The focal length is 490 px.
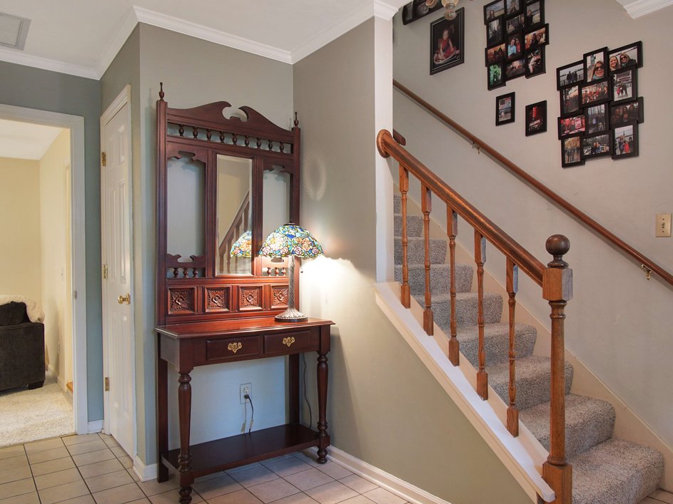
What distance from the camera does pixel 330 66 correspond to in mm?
2907

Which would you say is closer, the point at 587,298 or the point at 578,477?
the point at 578,477

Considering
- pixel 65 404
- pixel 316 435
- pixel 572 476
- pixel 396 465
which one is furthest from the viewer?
pixel 65 404

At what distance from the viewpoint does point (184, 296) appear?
274cm

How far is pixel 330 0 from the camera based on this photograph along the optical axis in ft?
8.45

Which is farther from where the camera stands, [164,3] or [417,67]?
[417,67]

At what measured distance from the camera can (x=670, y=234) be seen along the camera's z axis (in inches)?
91.4

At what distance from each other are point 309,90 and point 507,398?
6.94 ft

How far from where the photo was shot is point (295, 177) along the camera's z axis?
312 cm

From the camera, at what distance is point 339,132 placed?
2826 mm

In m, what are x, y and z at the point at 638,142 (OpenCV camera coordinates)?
(1.54, -0.56, 2.44)

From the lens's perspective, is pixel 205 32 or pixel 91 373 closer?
pixel 205 32

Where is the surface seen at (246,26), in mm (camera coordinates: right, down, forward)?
(-502, -1271, 2858)

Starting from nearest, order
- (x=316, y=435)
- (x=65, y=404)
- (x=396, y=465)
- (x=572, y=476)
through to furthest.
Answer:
(x=572, y=476), (x=396, y=465), (x=316, y=435), (x=65, y=404)

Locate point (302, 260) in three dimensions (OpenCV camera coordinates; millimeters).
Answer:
(-209, 55, 3089)

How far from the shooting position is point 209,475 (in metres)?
2.65

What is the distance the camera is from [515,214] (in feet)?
9.95

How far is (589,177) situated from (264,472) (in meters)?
2.41

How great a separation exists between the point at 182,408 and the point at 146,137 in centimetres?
143

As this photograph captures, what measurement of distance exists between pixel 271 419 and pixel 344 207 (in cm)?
140

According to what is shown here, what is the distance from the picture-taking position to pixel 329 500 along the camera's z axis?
2.32m

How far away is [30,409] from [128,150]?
2.52m

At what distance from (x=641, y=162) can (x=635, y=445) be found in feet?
4.67
